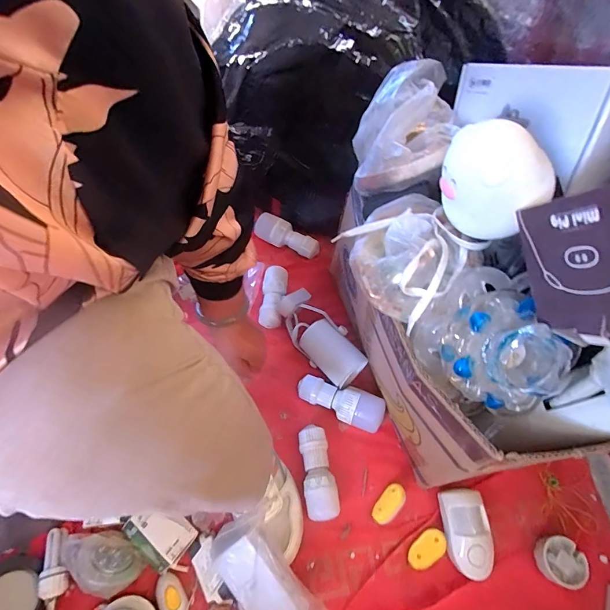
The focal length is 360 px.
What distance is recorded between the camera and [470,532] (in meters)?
0.50

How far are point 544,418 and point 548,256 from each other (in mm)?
183

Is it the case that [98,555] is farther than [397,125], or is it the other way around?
[98,555]

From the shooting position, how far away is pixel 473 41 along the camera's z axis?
558 millimetres

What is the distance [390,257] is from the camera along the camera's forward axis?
0.37m

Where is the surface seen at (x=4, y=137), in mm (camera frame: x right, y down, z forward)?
(-94, -53, 112)

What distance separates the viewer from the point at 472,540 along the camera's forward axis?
0.50m

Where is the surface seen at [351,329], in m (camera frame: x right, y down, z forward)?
(0.089, 0.046, 0.686)

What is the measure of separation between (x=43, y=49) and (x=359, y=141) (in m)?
0.45

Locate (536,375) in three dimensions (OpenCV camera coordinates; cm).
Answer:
(22.2, 6.8, 34.4)

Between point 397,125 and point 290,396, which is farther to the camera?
point 290,396

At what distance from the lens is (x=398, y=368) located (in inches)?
17.00

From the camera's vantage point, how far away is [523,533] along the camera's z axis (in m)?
0.52

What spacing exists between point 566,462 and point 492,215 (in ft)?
1.55

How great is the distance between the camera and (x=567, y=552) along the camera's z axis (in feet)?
1.62

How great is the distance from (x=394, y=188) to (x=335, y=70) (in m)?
0.33

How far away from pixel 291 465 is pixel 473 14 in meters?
0.74

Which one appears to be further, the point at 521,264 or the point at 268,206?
the point at 268,206

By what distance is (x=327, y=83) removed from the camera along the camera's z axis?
0.64 meters

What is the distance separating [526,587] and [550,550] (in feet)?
0.20

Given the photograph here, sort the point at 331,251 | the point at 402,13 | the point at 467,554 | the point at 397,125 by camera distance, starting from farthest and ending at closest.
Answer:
1. the point at 331,251
2. the point at 402,13
3. the point at 467,554
4. the point at 397,125

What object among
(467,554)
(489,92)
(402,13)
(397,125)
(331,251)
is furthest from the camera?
(331,251)

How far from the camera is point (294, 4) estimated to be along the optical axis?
60.0 centimetres
